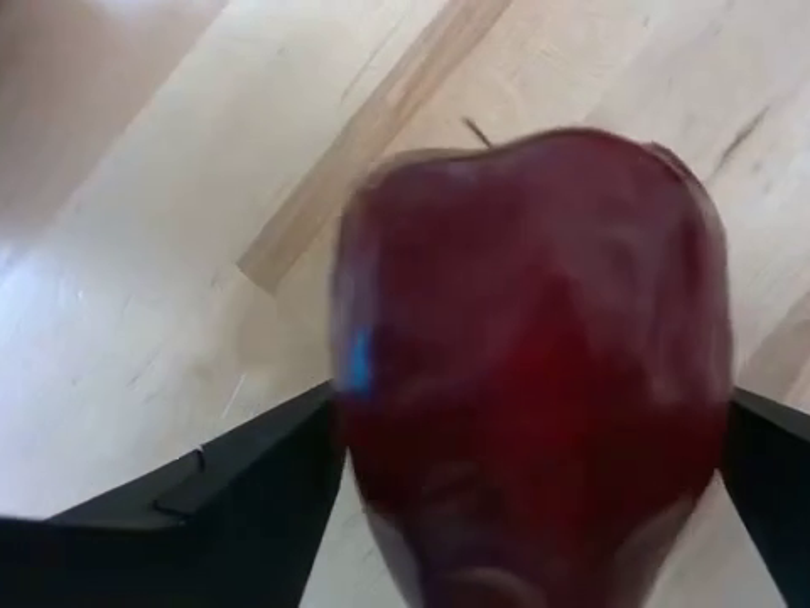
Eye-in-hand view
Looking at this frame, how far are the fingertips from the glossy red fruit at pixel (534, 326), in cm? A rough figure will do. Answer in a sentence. The glossy red fruit at pixel (534, 326) lies roughly 4cm from the fingertips.
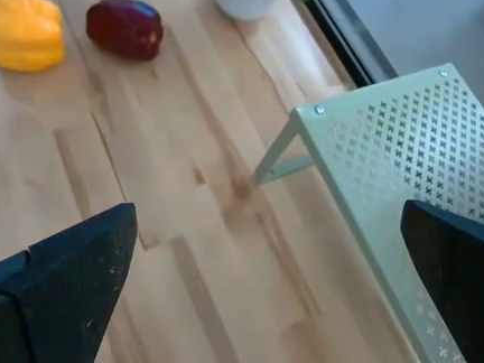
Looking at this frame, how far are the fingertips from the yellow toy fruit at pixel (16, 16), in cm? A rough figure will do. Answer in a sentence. The yellow toy fruit at pixel (16, 16) lies roughly 37cm from the fingertips.
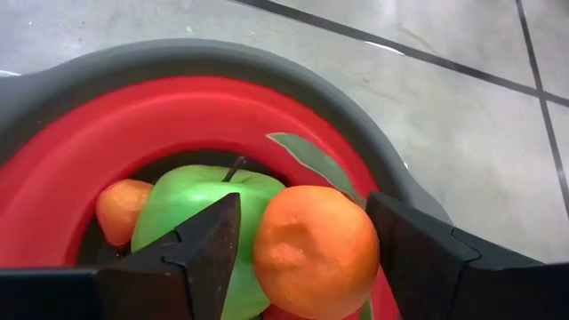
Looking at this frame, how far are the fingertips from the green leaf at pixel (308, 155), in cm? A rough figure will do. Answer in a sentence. The green leaf at pixel (308, 155) lies roughly 6cm from the fingertips.
